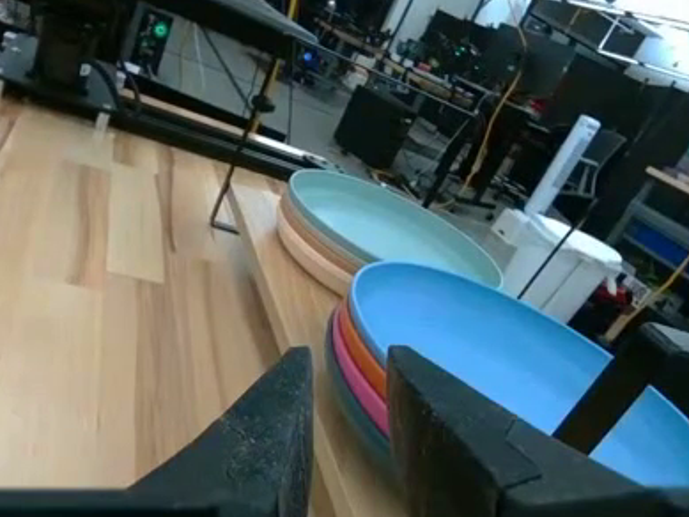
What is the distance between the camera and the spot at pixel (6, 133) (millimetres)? 493 mm
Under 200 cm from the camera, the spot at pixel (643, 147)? No
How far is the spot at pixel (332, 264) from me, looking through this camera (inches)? 15.1 in
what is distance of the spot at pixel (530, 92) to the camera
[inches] 169.2 in
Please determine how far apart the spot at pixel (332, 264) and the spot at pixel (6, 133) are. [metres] 0.336 m
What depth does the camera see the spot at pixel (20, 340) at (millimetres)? 289 mm
